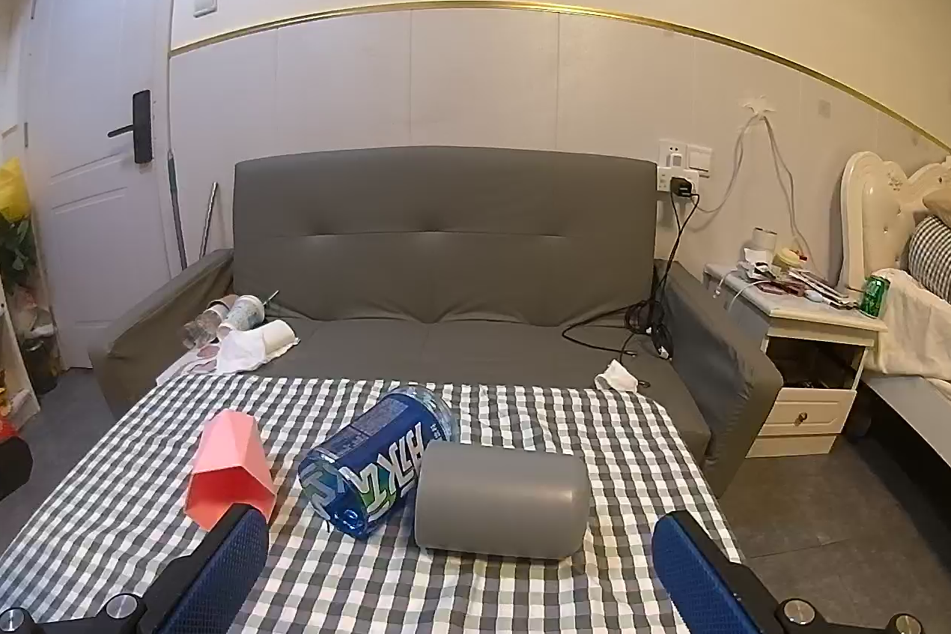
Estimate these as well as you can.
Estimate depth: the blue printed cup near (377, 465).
11.2 in

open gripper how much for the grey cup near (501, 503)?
2.6 in

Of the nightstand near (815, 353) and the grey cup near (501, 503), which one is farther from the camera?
the nightstand

